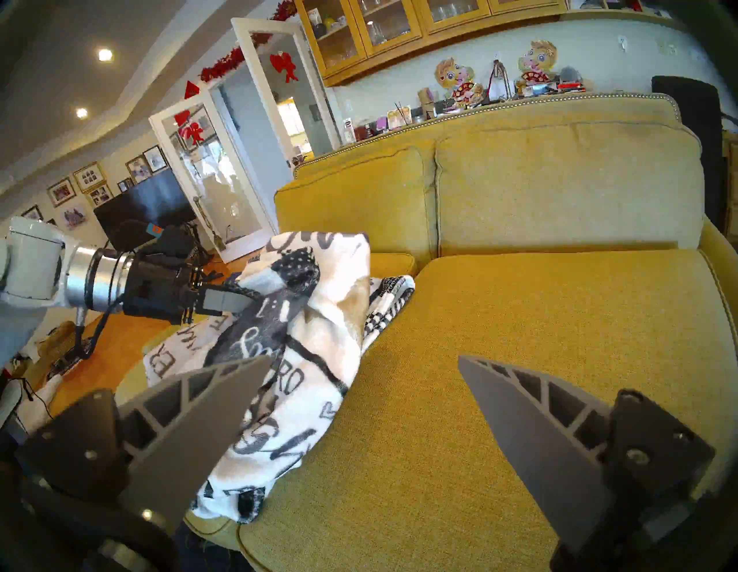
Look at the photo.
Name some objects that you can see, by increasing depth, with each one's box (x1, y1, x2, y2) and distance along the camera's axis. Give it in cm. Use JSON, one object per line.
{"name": "yellow sofa", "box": [186, 94, 738, 572], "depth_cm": 54.4}
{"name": "cartoon figure decoration", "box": [515, 40, 557, 94], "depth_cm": 155.3}
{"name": "wooden wall cabinet", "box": [295, 0, 682, 86], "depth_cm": 177.2}
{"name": "cartoon figure decoration", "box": [436, 58, 485, 110], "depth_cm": 184.6}
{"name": "red tinsel garland", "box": [199, 0, 297, 83], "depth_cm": 193.6}
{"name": "red bow", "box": [270, 52, 298, 83], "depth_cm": 197.0}
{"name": "white glass door", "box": [218, 18, 341, 182], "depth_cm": 205.3}
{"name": "framed picture", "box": [190, 106, 216, 143], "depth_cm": 300.0}
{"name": "red bow", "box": [178, 122, 204, 144], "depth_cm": 308.6}
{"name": "white glass door", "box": [150, 90, 276, 262], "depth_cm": 314.2}
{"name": "framed picture", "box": [88, 184, 113, 207], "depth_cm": 368.0}
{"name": "black television", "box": [94, 169, 196, 252], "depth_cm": 369.2}
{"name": "framed picture", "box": [143, 145, 168, 173], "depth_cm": 384.7}
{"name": "framed picture", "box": [126, 155, 152, 184], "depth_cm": 388.4}

